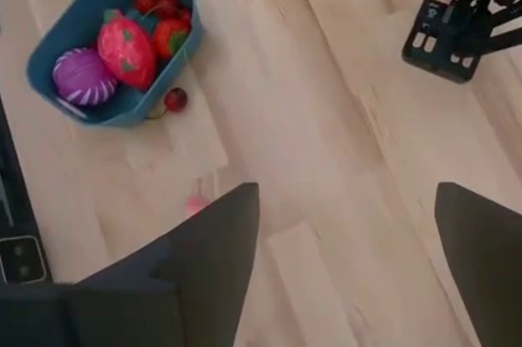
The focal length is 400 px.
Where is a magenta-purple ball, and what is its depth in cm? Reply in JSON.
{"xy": [86, 82], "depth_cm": 36.7}
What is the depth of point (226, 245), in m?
0.077
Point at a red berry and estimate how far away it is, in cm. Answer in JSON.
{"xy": [176, 98], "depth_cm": 39.2}
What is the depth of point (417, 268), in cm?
37.4
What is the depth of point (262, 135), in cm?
40.1
